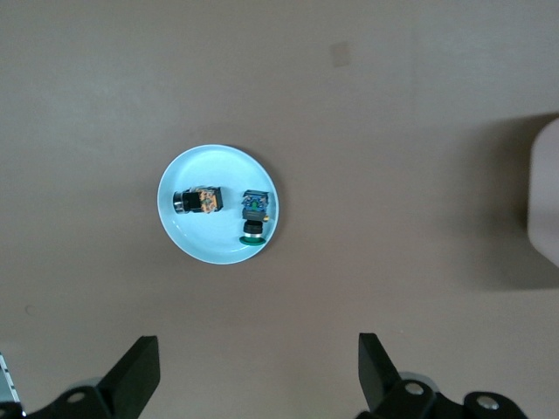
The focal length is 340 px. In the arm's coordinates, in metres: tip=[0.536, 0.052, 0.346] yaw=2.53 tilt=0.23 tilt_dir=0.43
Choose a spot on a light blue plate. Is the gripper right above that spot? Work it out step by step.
Light blue plate: at (200, 238)
Where the gripper would land: (302, 188)
Offset right in the image ≈ -0.161 m
Offset up in the image ≈ -0.081 m
Image right, in the arm's axes = (cos(yaw), sin(yaw)) = (cos(2.53), sin(2.53)) = (-0.819, 0.574)
Image up, in the arm's axes = (-sin(yaw), cos(yaw)) = (-0.574, -0.819)
Move = offset right × image right + offset up × image up = -0.161 × (-0.819, 0.574) + (-0.081) × (-0.574, -0.819) = (0.178, -0.026) m
Goal = tip + move = (0.536, 0.052) + (0.178, -0.026) = (0.714, 0.026) m
Length of the move = √(0.178² + (-0.026)²) = 0.180 m
Lined up (within 0.02 m)? 0.180 ≥ 0.02, so no
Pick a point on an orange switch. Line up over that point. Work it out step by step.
Orange switch: at (198, 201)
Where the gripper would land: (302, 188)
Offset right in the image ≈ -0.150 m
Offset up in the image ≈ -0.015 m
Image right, in the arm's axes = (cos(yaw), sin(yaw)) = (cos(2.53), sin(2.53)) = (-0.819, 0.574)
Image up, in the arm's axes = (-sin(yaw), cos(yaw)) = (-0.574, -0.819)
Move = offset right × image right + offset up × image up = -0.150 × (-0.819, 0.574) + (-0.015) × (-0.574, -0.819) = (0.131, -0.074) m
Goal = tip + move = (0.536, 0.052) + (0.131, -0.074) = (0.667, -0.022) m
Length of the move = √(0.131² + (-0.074)²) = 0.150 m
Lined up already (within 0.02 m)? 0.150 ≥ 0.02, so no
